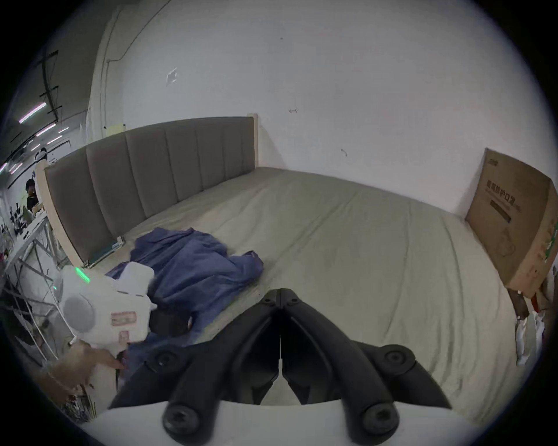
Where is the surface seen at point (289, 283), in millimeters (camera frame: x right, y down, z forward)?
(22, 120, 316)

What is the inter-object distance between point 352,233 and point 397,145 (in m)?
0.66

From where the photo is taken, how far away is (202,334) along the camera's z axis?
21.5 cm

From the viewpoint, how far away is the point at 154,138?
0.45m

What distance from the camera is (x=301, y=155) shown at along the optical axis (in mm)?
981

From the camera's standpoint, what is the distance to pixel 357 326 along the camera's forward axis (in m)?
0.23

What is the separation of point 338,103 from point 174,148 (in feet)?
2.81

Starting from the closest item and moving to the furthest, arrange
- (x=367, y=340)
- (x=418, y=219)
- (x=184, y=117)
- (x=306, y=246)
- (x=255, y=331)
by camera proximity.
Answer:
1. (x=255, y=331)
2. (x=367, y=340)
3. (x=306, y=246)
4. (x=418, y=219)
5. (x=184, y=117)

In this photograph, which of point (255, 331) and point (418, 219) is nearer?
point (255, 331)

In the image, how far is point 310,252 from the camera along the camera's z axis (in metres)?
0.39

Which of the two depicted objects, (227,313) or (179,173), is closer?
(227,313)

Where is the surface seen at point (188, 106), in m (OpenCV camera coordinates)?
(-0.857, -1.103, 1.147)

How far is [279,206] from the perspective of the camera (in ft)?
1.96

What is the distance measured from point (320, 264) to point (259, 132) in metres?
1.00

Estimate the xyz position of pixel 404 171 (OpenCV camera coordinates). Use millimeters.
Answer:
(712, -296, 728)

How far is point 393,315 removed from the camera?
235 mm

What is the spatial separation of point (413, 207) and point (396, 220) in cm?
25.7

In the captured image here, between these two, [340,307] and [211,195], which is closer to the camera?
[340,307]

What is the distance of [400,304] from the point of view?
0.828 feet

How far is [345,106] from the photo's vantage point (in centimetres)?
71.1

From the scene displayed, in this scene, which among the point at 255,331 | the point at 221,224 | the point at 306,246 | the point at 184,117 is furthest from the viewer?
the point at 184,117

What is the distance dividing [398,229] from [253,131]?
98.5cm

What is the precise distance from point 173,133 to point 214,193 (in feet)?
1.06
